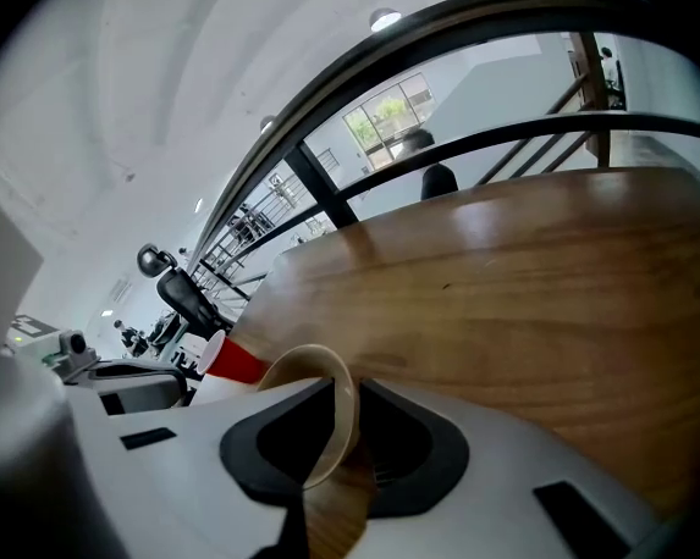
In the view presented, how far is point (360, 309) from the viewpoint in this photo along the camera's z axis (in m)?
0.229

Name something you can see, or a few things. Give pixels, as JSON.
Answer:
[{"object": "tan cup", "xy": [346, 415]}, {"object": "wooden table", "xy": [532, 306]}]

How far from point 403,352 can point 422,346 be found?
0.018 meters

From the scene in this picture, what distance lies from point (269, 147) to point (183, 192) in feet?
17.619

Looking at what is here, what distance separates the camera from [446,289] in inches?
7.02

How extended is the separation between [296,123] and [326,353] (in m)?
0.453

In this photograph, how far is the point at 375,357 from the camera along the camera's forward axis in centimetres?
17.4

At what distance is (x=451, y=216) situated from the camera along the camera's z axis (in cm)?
24.5

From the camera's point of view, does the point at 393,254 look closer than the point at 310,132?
Yes

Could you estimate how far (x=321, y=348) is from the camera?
0.154 m

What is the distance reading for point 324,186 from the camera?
1.475ft

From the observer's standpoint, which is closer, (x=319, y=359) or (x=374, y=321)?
(x=319, y=359)

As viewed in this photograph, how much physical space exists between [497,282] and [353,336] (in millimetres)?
161

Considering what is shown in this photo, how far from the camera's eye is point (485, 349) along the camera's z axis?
0.400 ft

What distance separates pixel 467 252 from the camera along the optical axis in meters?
0.192

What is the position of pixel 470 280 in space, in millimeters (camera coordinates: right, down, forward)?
(122, 0, 168)

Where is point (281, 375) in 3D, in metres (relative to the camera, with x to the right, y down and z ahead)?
(-0.071, 0.100, 0.171)

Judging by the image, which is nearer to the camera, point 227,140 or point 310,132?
point 310,132
